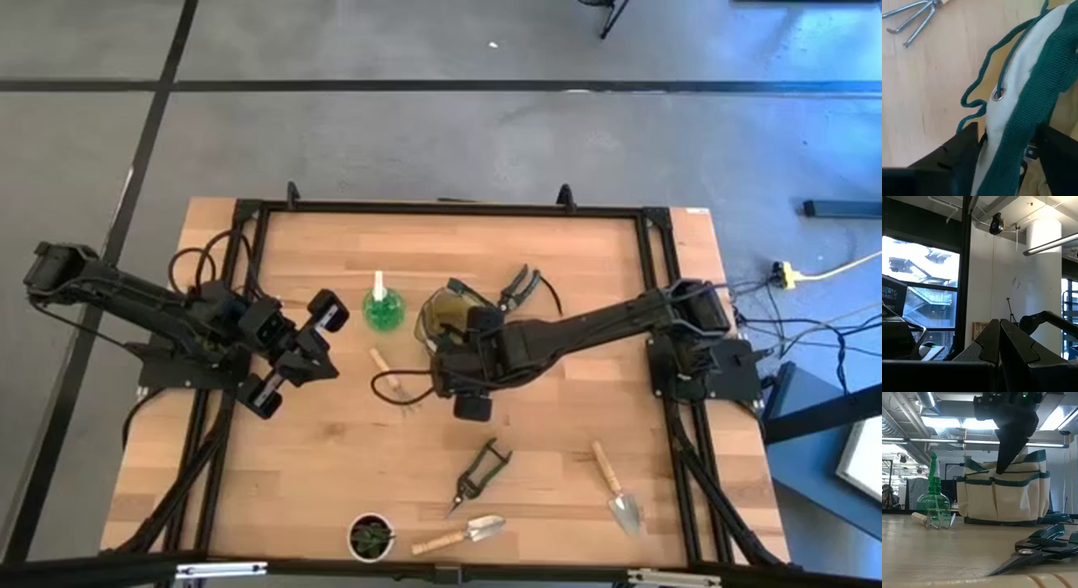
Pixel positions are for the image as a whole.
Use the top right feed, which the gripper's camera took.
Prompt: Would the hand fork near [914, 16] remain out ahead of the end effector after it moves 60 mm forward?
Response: Yes.

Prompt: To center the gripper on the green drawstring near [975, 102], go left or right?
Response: Left.

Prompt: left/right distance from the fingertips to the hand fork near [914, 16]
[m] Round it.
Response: 0.09 m left.

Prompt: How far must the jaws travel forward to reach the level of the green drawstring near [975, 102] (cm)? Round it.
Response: 10 cm.

